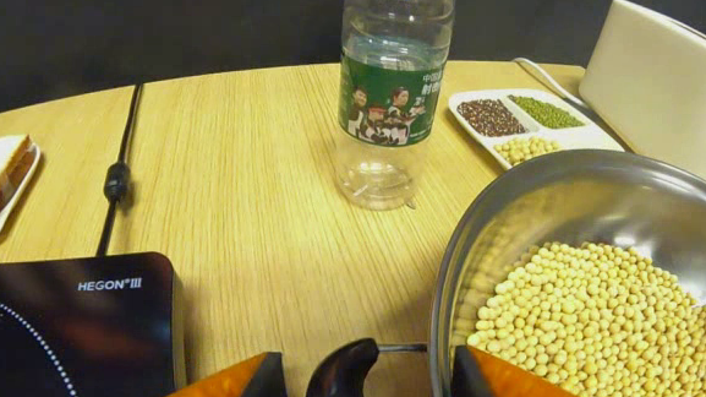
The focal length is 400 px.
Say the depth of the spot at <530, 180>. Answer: It's 0.196 m away.
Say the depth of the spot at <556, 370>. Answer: It's 0.169 m away.
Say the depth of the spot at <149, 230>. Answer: It's 0.256 m away.
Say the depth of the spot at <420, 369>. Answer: It's 0.198 m away.
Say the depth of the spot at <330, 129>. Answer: It's 0.364 m away.
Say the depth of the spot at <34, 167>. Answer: It's 0.282 m away.
